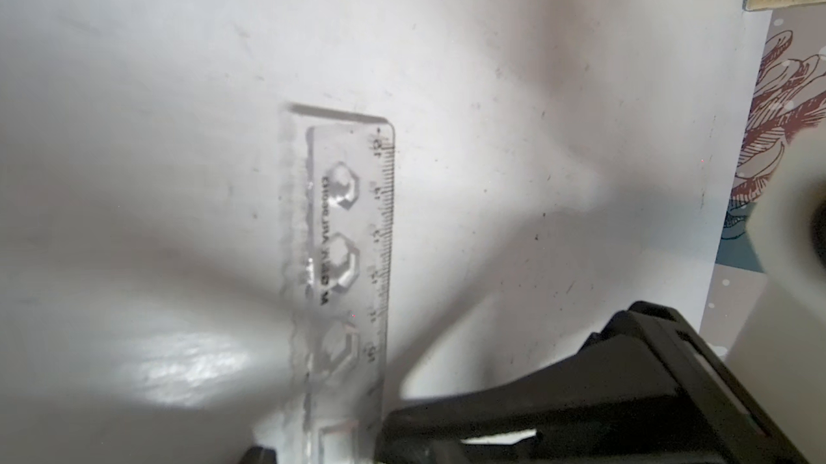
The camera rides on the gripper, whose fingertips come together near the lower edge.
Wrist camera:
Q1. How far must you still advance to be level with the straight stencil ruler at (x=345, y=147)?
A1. 3.0 centimeters

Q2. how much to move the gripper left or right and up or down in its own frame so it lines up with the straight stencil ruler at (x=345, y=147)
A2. Left by 0.2 centimeters, up by 5.7 centimeters

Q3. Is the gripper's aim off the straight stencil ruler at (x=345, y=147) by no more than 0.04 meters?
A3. No

